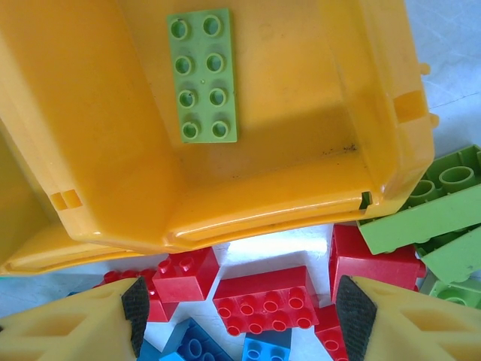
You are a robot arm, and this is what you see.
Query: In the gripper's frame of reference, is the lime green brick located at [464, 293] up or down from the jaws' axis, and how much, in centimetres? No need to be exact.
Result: Down by 6 centimetres.
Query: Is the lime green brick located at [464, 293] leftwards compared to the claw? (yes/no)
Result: No.
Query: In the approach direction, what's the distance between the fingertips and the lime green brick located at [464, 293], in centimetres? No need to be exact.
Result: 5 centimetres.
